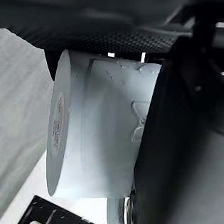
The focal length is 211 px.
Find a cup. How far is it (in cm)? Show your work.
Position in the image: (96, 133)
Edge pixels: (87, 197), (110, 56)
Apparent size = √((110 - 87)² + (197 - 56)²) = 143 px
Actual size ≈ 5.3 cm
Distance = focal length × actual size / apparent size = 211 × 5.3 / 143 = 7.8 cm
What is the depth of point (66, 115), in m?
0.074
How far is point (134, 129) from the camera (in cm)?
7.4
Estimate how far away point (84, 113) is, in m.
0.071
